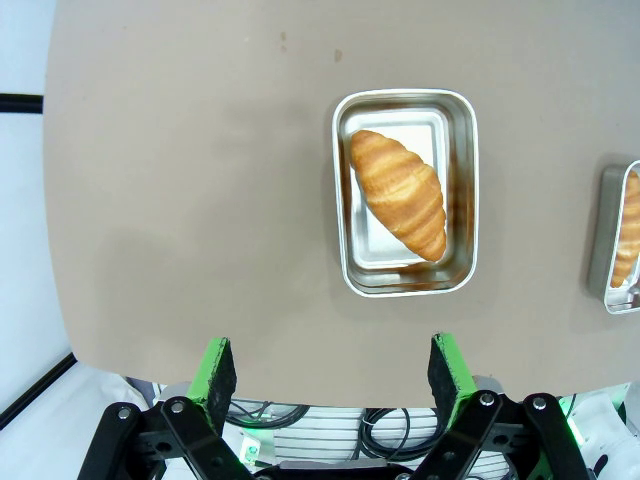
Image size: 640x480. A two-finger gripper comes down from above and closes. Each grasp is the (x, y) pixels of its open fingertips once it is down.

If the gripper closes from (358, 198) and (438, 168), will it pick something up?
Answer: Yes

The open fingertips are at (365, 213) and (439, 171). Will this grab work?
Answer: Yes

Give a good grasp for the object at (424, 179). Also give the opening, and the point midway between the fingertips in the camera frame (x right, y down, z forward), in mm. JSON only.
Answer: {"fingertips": [[359, 210], [445, 179]], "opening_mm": 90, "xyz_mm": [79, -48, 338]}

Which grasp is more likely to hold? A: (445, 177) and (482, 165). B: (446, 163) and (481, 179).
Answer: A

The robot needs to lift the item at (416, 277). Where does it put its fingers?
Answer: [[448, 188], [480, 187]]

